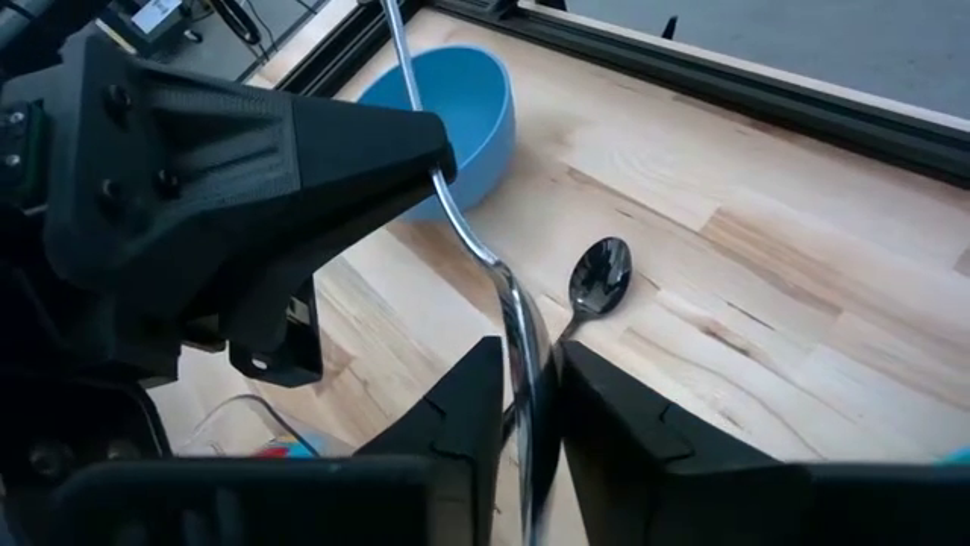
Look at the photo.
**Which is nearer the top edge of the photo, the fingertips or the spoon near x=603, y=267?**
the spoon near x=603, y=267

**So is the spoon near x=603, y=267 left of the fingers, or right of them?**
right

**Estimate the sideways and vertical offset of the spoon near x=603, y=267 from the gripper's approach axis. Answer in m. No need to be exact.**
0.07 right; 0.05 down

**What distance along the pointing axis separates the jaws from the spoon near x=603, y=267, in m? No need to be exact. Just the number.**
0.20

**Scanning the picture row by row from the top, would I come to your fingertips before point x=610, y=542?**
yes

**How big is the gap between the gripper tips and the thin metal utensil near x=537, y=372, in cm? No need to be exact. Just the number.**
1

